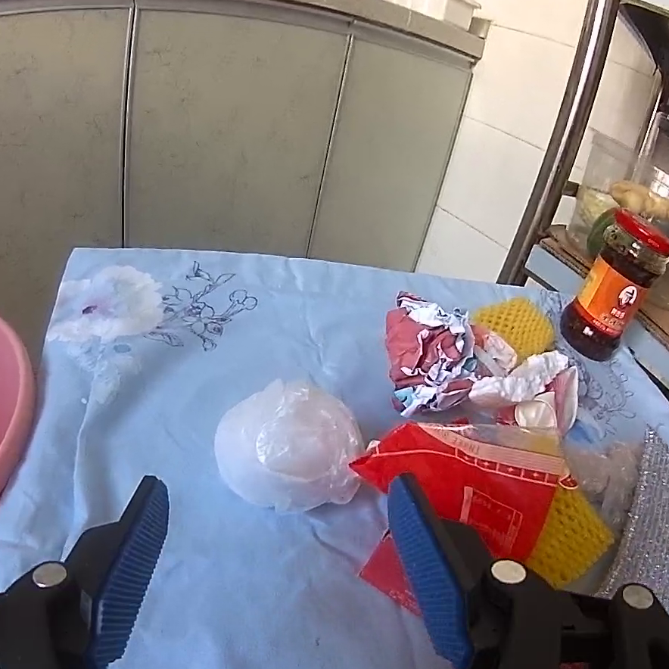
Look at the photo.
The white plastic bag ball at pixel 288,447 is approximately 63 millimeters in width.
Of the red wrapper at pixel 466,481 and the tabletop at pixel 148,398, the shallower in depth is the red wrapper.
